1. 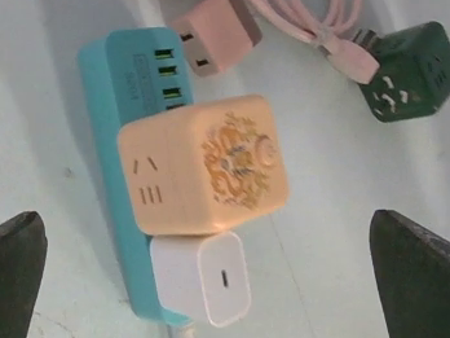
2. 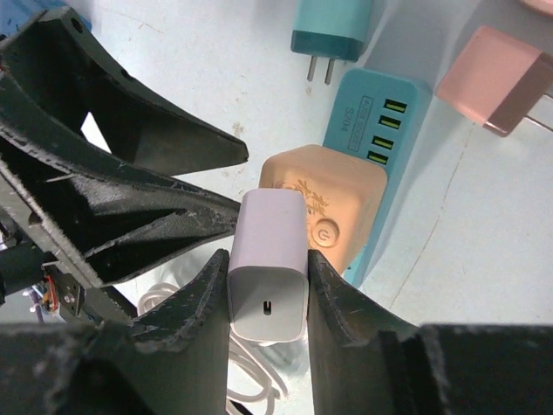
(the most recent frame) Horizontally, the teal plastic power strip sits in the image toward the right.
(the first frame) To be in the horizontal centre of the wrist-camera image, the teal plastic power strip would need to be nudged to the right.
